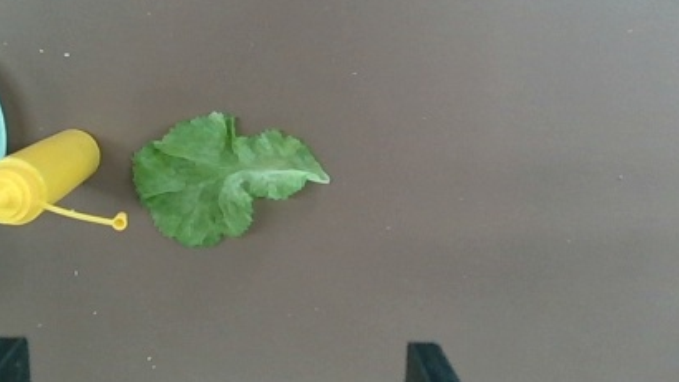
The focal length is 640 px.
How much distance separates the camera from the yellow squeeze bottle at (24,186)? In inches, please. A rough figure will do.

Approx. 17 inches.

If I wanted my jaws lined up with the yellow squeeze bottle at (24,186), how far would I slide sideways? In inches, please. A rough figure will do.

Left by 6 inches.

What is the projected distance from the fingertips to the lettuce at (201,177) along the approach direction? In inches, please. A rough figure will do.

Approx. 16 inches.

